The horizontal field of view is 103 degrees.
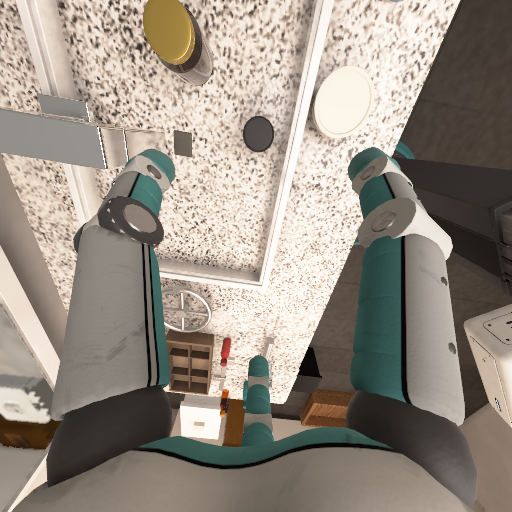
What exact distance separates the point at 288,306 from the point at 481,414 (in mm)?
3809

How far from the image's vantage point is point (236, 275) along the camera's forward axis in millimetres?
530

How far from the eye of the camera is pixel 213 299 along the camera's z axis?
60.6cm

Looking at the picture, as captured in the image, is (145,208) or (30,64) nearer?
(145,208)

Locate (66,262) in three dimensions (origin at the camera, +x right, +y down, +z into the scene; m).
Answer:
(-0.517, 0.018, 0.553)

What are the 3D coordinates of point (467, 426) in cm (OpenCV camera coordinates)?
(278.0, 224.1, 266.5)

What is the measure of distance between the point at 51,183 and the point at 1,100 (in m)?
0.149

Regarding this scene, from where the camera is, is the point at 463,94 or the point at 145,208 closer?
the point at 145,208

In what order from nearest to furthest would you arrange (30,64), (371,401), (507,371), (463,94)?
(371,401)
(507,371)
(30,64)
(463,94)

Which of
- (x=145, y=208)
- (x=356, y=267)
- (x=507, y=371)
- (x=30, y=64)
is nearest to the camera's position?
(x=145, y=208)

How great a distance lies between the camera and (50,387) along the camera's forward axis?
74.1 centimetres

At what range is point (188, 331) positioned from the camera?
2.039 feet

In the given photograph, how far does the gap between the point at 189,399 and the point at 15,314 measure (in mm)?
899

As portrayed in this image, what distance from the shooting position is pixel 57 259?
54.9 centimetres

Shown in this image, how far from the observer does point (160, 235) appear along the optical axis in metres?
0.065

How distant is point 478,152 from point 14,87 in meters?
1.936

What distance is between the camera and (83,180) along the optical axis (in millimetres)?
414

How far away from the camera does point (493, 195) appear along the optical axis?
1.499 feet

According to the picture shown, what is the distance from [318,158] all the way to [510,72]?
1.465m

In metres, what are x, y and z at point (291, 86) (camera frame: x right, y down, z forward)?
(0.063, -0.300, 0.359)

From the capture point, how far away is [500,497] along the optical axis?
2267 mm

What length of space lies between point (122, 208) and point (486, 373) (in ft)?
2.003

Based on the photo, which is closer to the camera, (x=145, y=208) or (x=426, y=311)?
(x=426, y=311)
